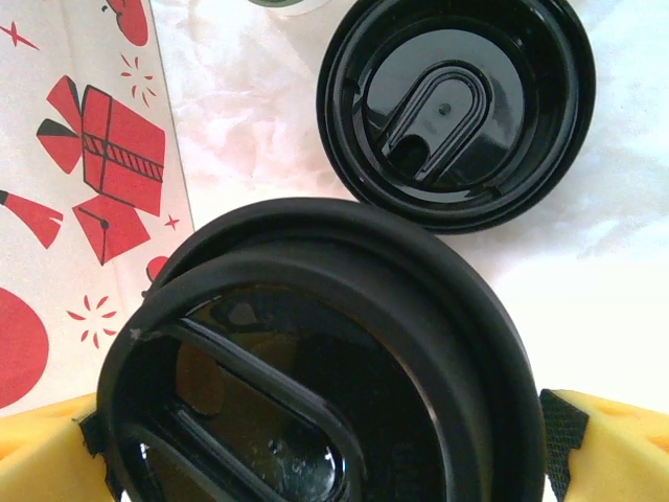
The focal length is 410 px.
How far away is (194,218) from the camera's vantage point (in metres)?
0.219

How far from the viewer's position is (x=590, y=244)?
0.156 m

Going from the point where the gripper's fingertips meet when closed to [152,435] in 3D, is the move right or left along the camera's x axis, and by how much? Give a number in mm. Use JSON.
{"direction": "left", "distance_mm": 35}

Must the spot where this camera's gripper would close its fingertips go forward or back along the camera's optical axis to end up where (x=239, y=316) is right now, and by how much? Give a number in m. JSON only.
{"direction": "back", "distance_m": 0.024}

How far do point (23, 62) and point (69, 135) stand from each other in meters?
0.027

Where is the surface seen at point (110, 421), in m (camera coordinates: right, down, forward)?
(-0.043, 0.032, 0.079)

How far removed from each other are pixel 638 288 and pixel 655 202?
0.032 meters

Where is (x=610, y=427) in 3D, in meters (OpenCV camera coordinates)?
(0.048, 0.030, 0.071)

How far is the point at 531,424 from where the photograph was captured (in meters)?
0.069

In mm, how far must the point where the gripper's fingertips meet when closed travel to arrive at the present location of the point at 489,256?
105

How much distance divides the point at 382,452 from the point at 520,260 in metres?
0.124

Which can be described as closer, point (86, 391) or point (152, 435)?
point (152, 435)

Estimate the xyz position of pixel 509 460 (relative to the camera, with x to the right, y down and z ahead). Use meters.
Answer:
(0.030, 0.035, 0.070)

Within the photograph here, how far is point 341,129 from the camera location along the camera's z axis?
0.468 feet

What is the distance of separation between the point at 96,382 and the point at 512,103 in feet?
0.607

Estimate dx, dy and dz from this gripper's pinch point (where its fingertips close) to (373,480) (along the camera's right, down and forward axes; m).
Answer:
(0.006, 0.002, -0.026)

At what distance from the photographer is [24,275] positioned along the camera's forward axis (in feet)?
0.439

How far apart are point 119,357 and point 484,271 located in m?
0.140

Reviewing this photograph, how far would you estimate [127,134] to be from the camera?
188mm

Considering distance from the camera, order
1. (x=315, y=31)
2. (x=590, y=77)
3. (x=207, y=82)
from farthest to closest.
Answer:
1. (x=207, y=82)
2. (x=315, y=31)
3. (x=590, y=77)

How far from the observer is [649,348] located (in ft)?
0.500

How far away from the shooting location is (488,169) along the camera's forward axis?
15.4cm

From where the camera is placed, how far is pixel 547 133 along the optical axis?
0.139 metres

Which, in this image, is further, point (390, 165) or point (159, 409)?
point (390, 165)

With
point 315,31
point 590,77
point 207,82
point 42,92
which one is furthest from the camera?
point 207,82

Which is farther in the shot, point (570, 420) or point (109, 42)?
point (109, 42)

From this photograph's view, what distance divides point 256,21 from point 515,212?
15.2cm
